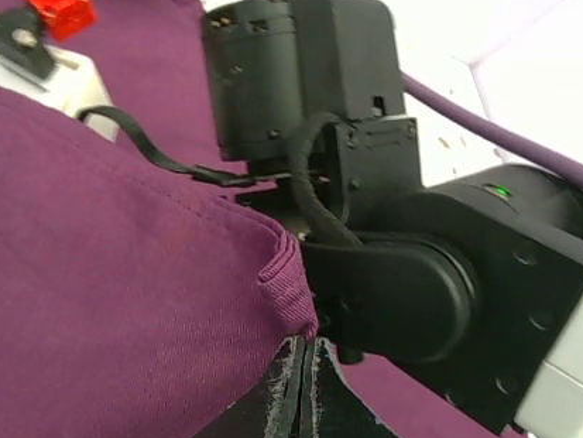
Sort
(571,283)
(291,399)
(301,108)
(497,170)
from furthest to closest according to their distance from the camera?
1. (301,108)
2. (497,170)
3. (571,283)
4. (291,399)

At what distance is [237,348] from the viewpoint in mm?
175

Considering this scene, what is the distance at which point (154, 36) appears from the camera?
37.7cm

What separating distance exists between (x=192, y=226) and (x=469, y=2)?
51.6 cm

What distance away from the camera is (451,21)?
613mm

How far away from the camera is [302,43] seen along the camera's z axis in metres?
0.19

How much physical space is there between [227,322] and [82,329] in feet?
0.16

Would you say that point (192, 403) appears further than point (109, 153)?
No

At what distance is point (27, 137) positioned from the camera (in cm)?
20.3

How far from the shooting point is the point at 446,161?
0.56 metres

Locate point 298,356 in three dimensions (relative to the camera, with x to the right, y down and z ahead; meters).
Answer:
(0.002, 0.032, 0.126)

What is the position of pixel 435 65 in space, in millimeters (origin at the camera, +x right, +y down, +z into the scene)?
(167, -176, 634)

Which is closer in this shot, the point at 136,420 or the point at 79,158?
the point at 136,420

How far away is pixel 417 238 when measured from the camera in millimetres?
144

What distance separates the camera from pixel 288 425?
88mm

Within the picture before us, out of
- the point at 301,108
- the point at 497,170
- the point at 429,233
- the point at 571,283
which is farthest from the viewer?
the point at 301,108

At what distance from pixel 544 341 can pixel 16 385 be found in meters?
0.16

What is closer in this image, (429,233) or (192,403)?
(429,233)

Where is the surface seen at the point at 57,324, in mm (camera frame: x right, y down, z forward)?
(-76, 35, 184)

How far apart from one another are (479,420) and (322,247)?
2.58 inches

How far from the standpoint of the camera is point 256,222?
180 millimetres

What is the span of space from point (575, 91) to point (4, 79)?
0.57 metres

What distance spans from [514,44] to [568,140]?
0.14 meters
